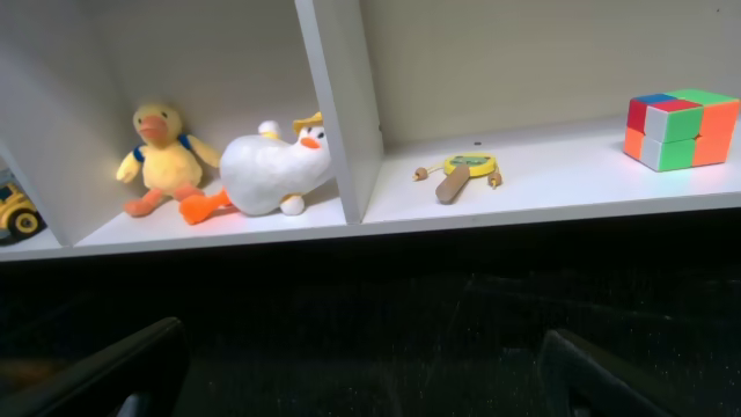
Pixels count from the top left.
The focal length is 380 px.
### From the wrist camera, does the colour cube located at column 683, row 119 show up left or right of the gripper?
The answer is right.

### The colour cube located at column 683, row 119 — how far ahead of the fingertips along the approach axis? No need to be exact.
0.21 m from the fingertips.

